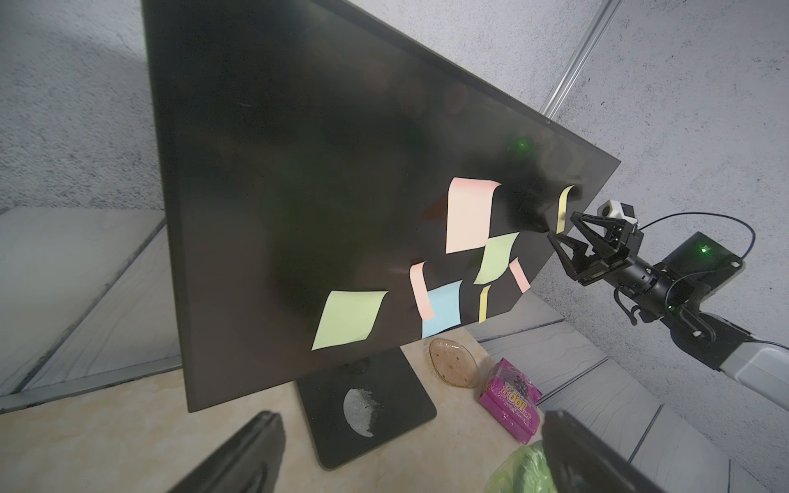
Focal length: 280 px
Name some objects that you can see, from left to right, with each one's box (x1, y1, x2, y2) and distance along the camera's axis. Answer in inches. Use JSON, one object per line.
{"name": "black computer monitor", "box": [143, 0, 618, 411], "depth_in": 7.5}
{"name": "green sticky note", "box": [312, 291, 388, 350], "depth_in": 12.8}
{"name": "pink sticky note", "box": [409, 262, 435, 321], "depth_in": 14.4}
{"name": "blue sticky note", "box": [422, 280, 462, 338], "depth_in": 16.9}
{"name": "brown oval object", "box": [429, 339, 479, 388], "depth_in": 27.9}
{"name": "pink sticky note", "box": [445, 177, 500, 253], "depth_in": 12.6}
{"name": "green sticky note", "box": [474, 232, 519, 285], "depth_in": 17.5}
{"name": "purple box", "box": [479, 358, 542, 444], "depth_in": 24.9}
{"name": "pink sticky note", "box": [509, 257, 530, 293], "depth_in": 19.7}

